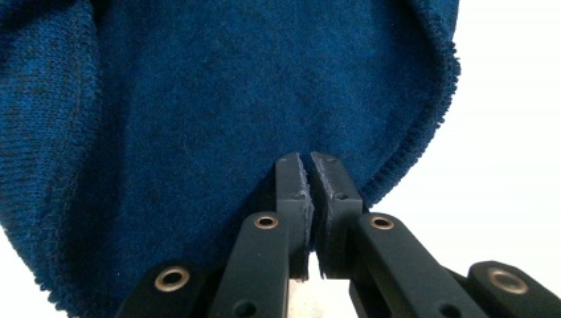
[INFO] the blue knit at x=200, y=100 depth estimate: 10.3 centimetres.
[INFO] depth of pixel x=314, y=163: 9.7 centimetres.
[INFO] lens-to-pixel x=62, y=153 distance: 8.7 centimetres.
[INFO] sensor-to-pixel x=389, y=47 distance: 12.5 centimetres.
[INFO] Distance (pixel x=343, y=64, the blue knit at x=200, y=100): 5.9 centimetres.
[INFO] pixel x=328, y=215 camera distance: 7.9 centimetres.
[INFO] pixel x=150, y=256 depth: 10.2 centimetres.
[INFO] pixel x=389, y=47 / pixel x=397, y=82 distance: 1.6 centimetres.
